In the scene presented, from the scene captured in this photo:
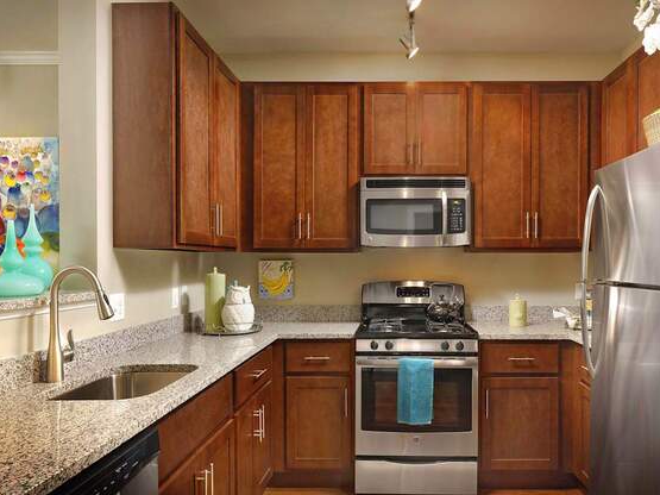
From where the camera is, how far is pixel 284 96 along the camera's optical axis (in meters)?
3.46

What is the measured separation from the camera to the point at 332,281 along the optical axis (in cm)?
382

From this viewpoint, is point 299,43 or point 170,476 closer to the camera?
point 170,476

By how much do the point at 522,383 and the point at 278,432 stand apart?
1384 millimetres

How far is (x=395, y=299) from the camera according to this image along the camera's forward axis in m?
3.69

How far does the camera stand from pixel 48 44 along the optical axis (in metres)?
3.47

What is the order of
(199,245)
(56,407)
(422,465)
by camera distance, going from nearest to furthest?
(56,407) → (199,245) → (422,465)

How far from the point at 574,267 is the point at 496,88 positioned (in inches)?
50.7

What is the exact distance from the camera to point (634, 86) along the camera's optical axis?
9.50ft

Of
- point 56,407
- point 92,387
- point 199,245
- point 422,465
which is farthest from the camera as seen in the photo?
point 422,465

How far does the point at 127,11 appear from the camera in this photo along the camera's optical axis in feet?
7.80

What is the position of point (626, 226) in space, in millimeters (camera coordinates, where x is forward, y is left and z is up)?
(2062, -1072, 75)

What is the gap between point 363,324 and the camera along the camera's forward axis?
3.57 m

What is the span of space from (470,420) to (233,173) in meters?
1.92

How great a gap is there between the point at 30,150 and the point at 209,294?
145 centimetres

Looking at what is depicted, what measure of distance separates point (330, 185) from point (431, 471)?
1.74 metres

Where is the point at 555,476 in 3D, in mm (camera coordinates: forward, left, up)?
(3239, -1286, -1303)

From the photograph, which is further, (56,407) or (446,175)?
(446,175)

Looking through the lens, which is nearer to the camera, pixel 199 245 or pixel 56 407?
pixel 56 407

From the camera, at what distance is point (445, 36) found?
3453 millimetres

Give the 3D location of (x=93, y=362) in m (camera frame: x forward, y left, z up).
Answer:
(2.15, 0.90, -0.43)

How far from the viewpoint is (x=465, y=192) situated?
3373 millimetres

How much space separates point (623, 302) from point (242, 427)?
1.60 metres
